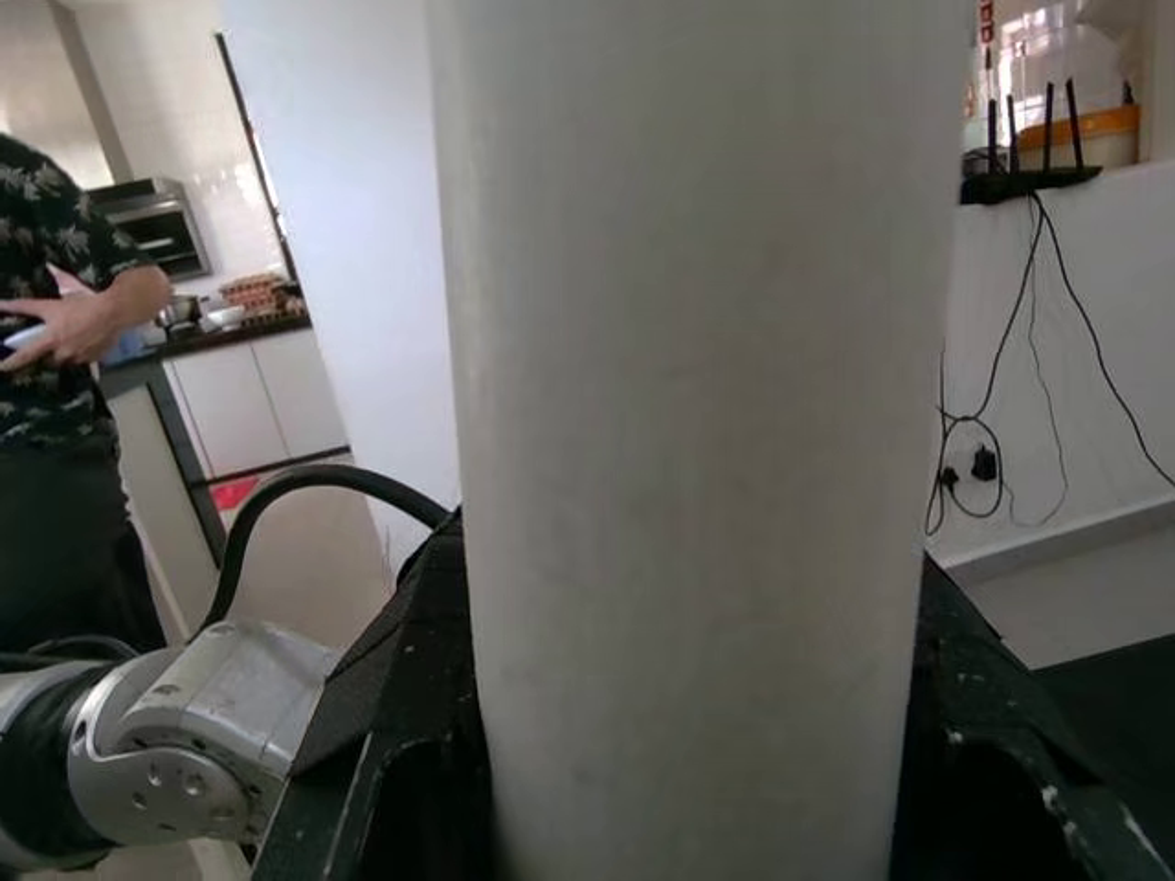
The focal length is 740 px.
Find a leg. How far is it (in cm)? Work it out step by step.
Pixel: (698, 423)
Opposite edges: (459, 440), (933, 440)
Size in pixels = 933 - 459 = 474 px
True size: about 3.7 cm
Depth = focal length * true size / size in pixels = 740 * 3.7 / 474 = 5.8 cm
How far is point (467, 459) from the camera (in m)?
0.060
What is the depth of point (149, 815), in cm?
22.6
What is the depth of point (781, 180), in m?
0.053
